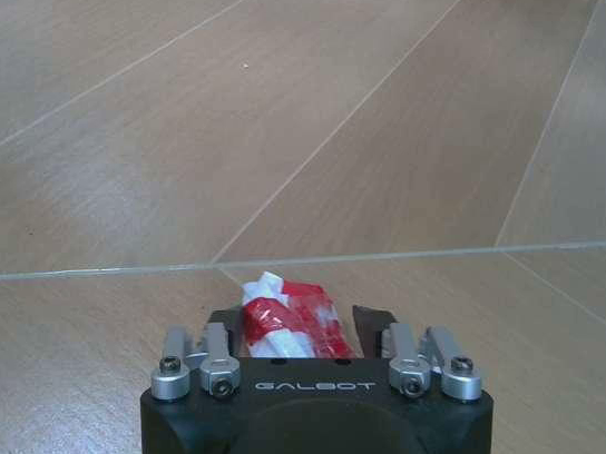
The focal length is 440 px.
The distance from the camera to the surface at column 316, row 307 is 8 inches.
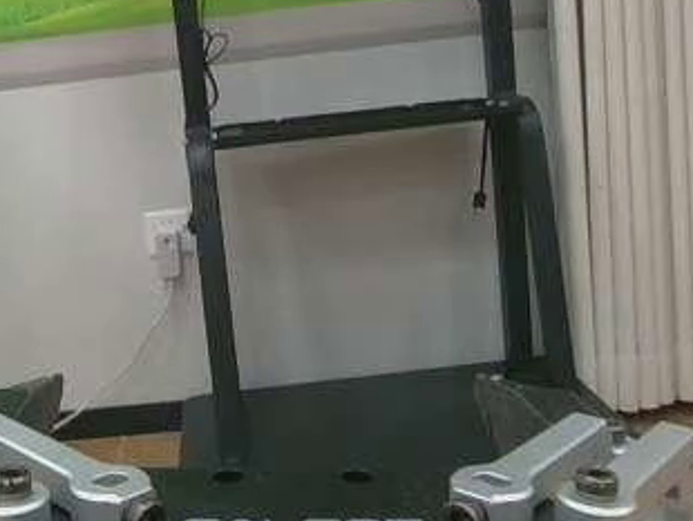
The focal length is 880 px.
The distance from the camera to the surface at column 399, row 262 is 66 inches.
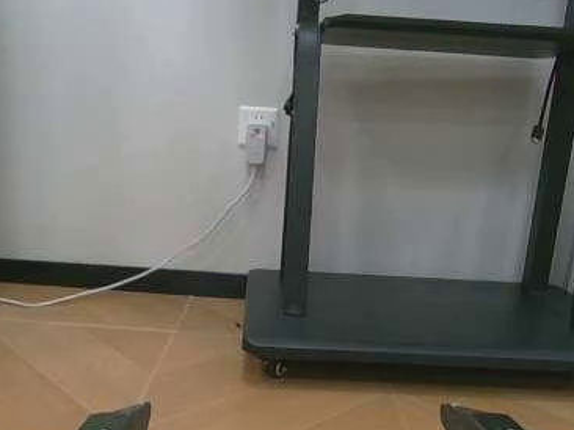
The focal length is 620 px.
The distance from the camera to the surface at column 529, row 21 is 51 inches.
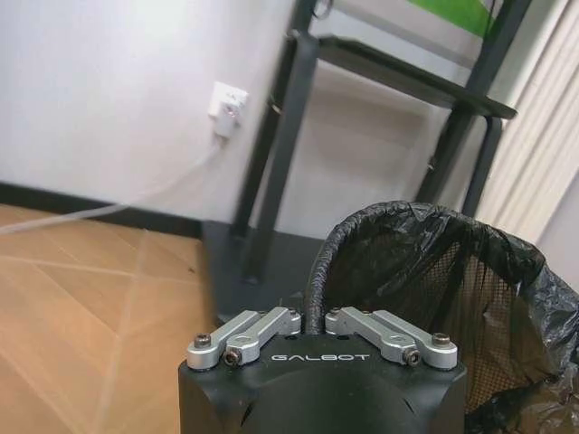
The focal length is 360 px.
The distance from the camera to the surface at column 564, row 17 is 35 inches.
